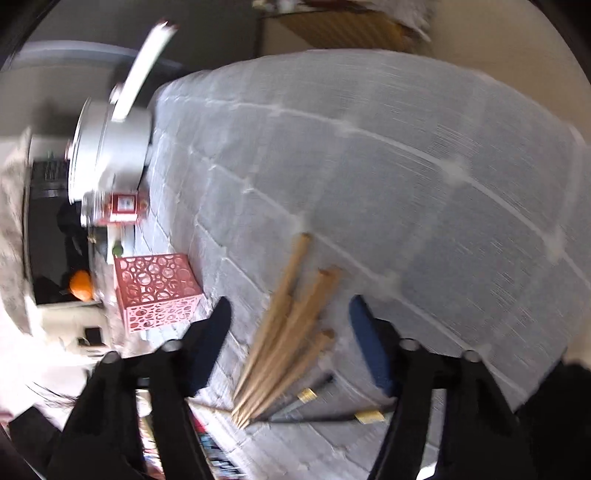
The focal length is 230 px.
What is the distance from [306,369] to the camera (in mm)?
159

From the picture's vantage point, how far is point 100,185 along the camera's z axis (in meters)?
0.315

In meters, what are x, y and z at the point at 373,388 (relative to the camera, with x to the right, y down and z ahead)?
(0.054, 0.095, 0.121)

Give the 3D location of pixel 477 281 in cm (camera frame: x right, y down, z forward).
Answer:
(9.2, 1.8, 8.3)

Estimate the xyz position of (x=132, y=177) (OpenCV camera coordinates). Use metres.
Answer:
(-0.326, -0.137, 0.369)

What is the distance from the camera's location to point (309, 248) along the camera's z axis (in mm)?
151

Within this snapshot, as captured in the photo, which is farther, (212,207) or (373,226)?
(212,207)

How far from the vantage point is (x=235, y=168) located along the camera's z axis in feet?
0.661

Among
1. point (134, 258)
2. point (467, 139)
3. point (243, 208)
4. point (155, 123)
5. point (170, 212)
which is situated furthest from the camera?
point (155, 123)

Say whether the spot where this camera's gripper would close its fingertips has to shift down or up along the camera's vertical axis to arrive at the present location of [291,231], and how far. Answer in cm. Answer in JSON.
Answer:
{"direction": "up", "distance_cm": 4.6}

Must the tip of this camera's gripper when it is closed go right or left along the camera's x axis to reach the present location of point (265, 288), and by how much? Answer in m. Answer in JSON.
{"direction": "left", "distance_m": 0.023}

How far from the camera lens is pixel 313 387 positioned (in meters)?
0.154

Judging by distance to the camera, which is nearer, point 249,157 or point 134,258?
point 249,157

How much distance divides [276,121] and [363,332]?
0.162 m

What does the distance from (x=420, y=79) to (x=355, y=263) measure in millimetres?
121

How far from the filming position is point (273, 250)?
174 millimetres

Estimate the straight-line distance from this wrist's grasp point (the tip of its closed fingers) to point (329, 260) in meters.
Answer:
0.037

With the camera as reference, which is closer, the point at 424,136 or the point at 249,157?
the point at 424,136

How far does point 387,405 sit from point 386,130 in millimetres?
173

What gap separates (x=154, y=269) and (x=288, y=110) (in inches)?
8.75

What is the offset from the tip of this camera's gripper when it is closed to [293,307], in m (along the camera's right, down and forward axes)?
(0.000, 0.010, 0.034)

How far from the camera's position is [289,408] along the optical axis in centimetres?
17.4

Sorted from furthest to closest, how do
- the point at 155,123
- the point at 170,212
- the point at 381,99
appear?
the point at 155,123, the point at 170,212, the point at 381,99

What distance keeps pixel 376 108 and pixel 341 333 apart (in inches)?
5.61

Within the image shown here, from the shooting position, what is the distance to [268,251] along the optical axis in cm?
17.8

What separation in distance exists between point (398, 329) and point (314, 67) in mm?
192

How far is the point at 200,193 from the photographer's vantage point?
0.805 ft
